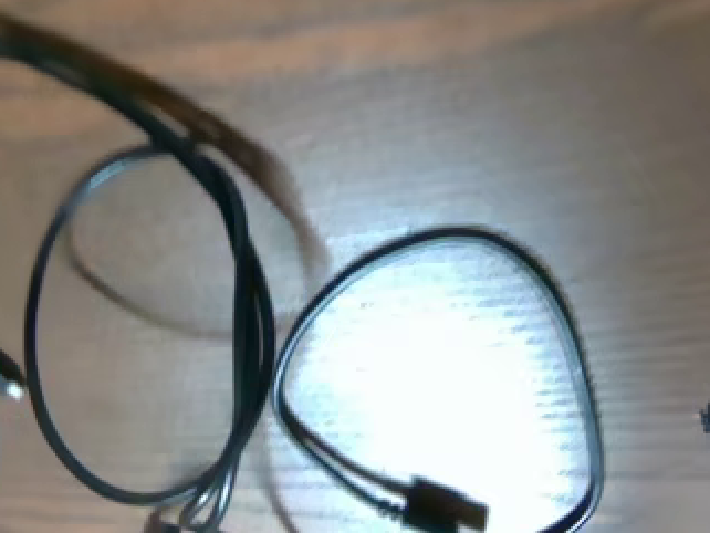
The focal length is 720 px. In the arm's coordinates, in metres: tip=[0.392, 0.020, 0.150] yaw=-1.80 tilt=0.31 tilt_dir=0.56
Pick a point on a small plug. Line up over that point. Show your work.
Small plug: pixel (443, 511)
Spot straight below the gripper: (437, 183)
Offset right in the picture: about 0.008 m
Offset up in the picture: about -0.134 m
Picture right, in the arm's axes = (cos(yaw), sin(yaw)) = (cos(-1.80), sin(-1.80)) = (-0.227, -0.974)
Picture up, in the arm's axes = (-sin(yaw), cos(yaw)) = (0.974, -0.227)
Move = offset right * picture right + offset up * picture up = 0.008 * (-0.227, -0.974) + (-0.134) * (0.974, -0.227) = (-0.132, 0.023) m
Goal = tip + move = (0.392, 0.020) + (-0.132, 0.023) = (0.260, 0.043) m
Length of the move = sqrt((-0.132)^2 + 0.023^2) = 0.134 m
Lined up before the move (within 0.02 m)? 0.134 >= 0.02, so no
